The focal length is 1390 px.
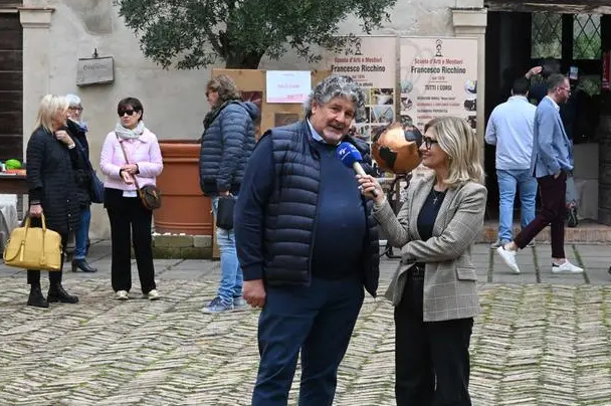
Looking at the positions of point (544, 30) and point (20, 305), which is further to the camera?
point (544, 30)

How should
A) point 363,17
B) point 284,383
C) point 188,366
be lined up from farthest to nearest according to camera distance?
point 363,17, point 188,366, point 284,383

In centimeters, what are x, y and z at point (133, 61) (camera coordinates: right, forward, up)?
(-201, 1628, 165)

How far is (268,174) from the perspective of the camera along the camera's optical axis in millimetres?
5781

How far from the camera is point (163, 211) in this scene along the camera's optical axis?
14146mm

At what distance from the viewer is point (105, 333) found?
1007 centimetres

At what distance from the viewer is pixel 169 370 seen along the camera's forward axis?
8735mm

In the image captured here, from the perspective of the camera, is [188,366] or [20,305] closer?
[188,366]

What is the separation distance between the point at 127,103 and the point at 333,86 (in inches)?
231

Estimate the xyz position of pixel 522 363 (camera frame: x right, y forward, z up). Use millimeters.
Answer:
(1377, 8860, -1019)

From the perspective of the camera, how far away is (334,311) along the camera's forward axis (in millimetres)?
5902

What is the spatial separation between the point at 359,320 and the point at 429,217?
4605 mm

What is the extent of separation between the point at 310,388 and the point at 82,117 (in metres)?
10.9

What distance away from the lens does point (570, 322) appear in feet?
34.0

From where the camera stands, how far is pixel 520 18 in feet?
60.3

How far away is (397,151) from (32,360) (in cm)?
313

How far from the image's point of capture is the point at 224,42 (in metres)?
14.9

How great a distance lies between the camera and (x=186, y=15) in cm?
1482

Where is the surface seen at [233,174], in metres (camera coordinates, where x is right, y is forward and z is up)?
(-0.55, 10.69, 0.22)

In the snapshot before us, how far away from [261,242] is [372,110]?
1014 cm

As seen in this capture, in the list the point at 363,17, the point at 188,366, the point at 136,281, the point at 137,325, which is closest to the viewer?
the point at 188,366

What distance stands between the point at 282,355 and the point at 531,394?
104 inches

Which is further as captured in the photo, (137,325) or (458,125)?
(137,325)
